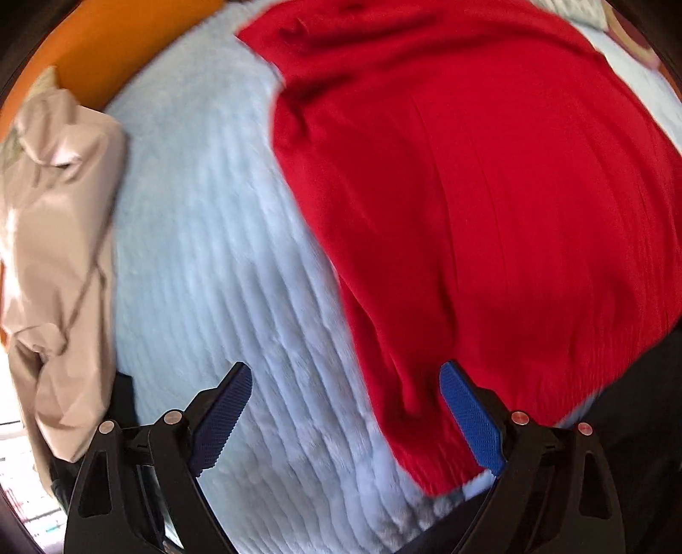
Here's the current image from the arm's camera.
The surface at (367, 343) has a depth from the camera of 148mm.
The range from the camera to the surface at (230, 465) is 186mm.
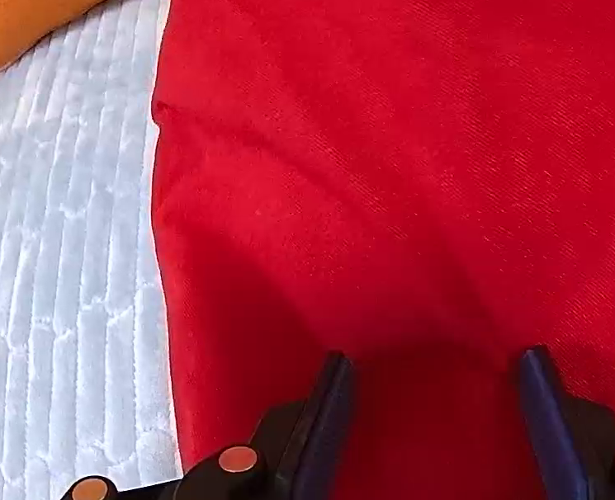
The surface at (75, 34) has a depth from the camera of 322mm.
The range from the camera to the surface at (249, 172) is 139mm.
